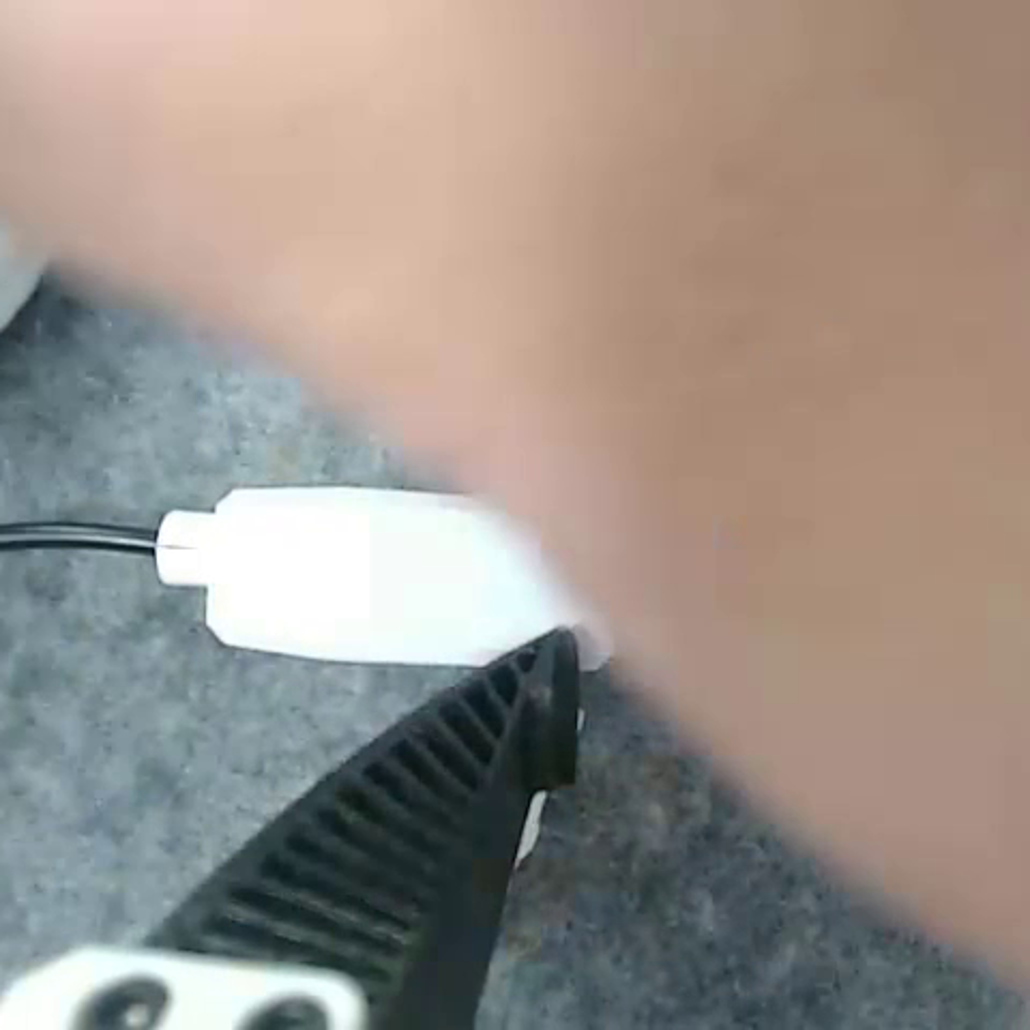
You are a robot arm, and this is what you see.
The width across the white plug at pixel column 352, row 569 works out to 2.5cm.
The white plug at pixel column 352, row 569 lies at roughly 13.7cm from the camera.
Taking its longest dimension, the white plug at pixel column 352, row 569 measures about 5.6cm.
